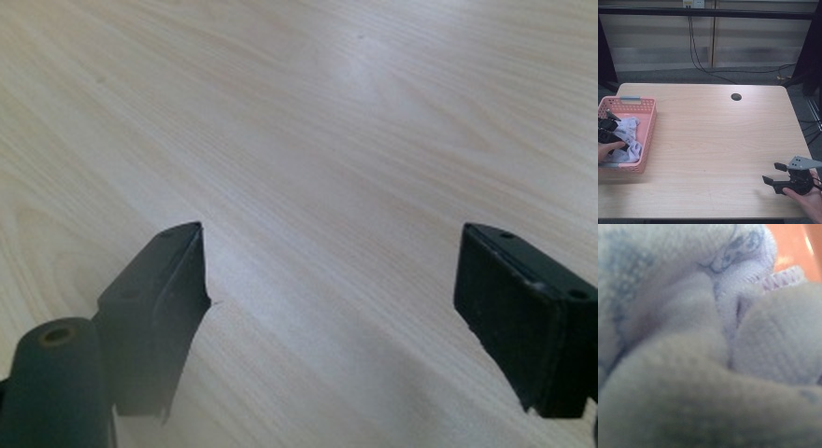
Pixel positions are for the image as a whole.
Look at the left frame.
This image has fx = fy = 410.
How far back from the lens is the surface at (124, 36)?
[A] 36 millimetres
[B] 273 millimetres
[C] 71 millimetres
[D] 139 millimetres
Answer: B
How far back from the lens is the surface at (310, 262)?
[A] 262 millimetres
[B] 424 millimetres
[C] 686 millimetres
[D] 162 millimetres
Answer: D
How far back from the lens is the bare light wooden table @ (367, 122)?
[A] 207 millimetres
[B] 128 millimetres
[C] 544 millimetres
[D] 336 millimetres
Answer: A
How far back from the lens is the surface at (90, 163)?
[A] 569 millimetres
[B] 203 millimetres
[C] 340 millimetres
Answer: B
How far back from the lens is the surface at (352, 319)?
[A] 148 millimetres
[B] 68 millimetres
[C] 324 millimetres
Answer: A
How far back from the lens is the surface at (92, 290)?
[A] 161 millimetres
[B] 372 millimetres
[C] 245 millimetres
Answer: A
